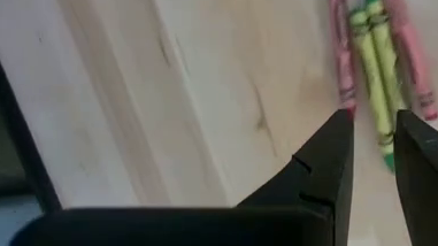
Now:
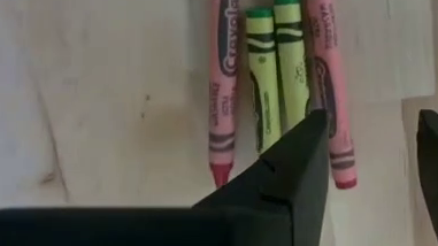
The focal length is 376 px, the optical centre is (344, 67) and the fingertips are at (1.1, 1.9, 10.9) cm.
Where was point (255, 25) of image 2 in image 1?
[356, 19]
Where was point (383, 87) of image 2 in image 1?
out of view
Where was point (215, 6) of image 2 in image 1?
[332, 12]
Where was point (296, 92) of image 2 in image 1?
[386, 56]
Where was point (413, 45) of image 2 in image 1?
out of view
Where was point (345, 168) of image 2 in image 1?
[428, 105]
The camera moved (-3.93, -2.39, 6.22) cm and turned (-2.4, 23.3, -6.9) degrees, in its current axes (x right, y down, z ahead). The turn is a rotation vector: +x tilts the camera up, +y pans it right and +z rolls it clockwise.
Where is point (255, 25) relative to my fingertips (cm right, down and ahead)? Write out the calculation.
Same point in image 1: (356, 19)
Lens distortion: small
Without the rotation = (356, 19) rotated by (2.4, -23.3, 6.9) degrees = (203, -9)
Disparity in x = 203 - 255 = -52 px
Pixels from centre = 203 - 344 = -141 px
Depth = (focal length · move right - pixels from centre · move ahead) / disparity = (376 · (-3.93) - (-141) · 6.22) / (-52) = (-1477.68 - (-877.02)) / (-52) = -600.66 / (-52) = 11.6 cm
Right of the camera = (x - centre x) · depth / focal length = (255 - 344) · 11.6 / 376 = -2.7 cm
Down from the camera = (y - centre y) · depth / focal length = (25 - 67) · 11.6 / 376 = -1.3 cm
From the fingertips = (right, down, depth) - fingertips = (-2.7, -1.3, 11.6) - (1.1, 1.9, 10.9) = (-3.8, -3.2, 0.7) cm
Between the fingers? no
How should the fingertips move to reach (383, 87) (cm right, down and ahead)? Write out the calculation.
Same point in image 1: out of view, so can't triangulate
Depth ≈ 13.4 cm
Right of the camera = (x - centre x) · depth / focal length = (383 - 344) · 13.4 / 376 = 1.4 cm
Down from the camera = (y - centre y) · depth / focal length = (87 - 67) · 13.4 / 376 = 0.7 cm
From the fingertips = (right, down, depth) - fingertips = (1.4, 0.7, 13.4) - (1.1, 1.9, 10.9) = (0.3, -1.2, 2.5) cm
Between the fingers? no
